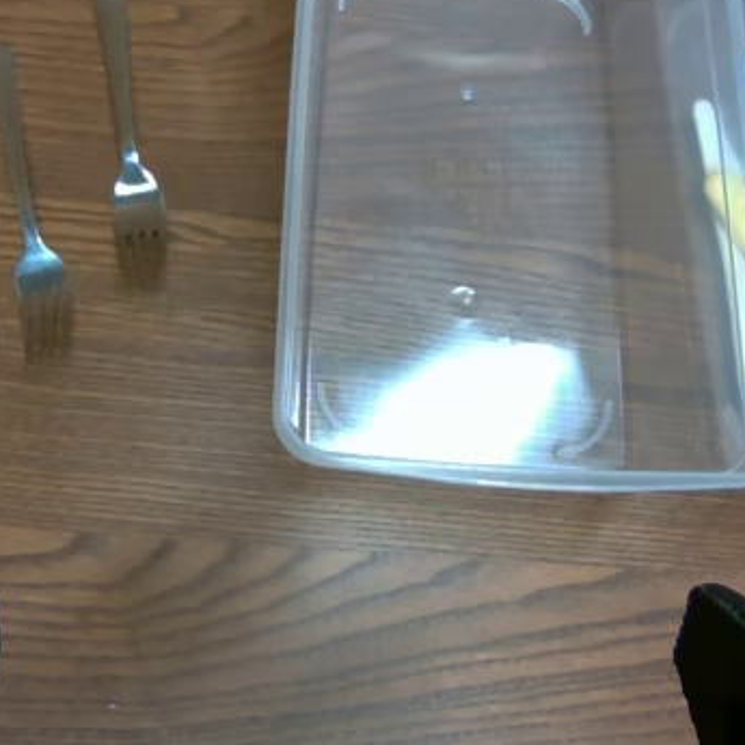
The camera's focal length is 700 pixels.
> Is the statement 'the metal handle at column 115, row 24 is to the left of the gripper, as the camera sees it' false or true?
true
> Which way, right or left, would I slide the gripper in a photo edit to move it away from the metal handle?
right
